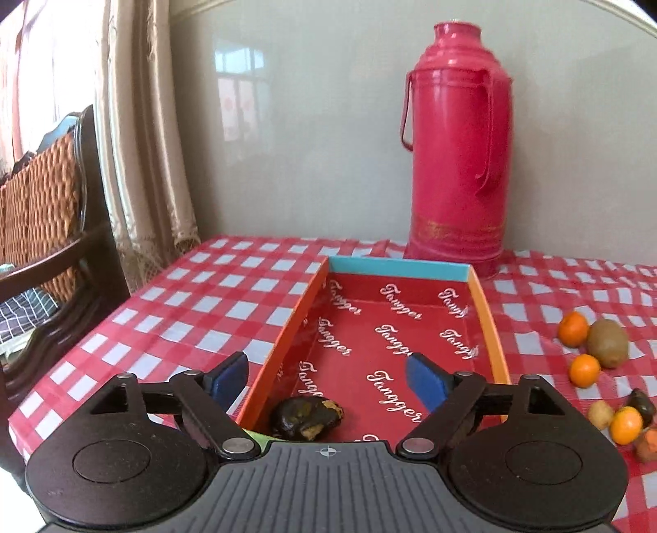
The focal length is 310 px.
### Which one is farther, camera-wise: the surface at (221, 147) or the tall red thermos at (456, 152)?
the surface at (221, 147)

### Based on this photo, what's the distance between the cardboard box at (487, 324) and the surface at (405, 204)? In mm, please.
330 mm

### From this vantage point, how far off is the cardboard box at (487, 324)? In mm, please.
232 mm

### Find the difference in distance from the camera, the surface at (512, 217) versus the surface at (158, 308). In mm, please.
94 mm

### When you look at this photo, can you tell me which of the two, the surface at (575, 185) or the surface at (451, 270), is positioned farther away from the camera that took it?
the surface at (575, 185)

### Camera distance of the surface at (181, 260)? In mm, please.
501 mm

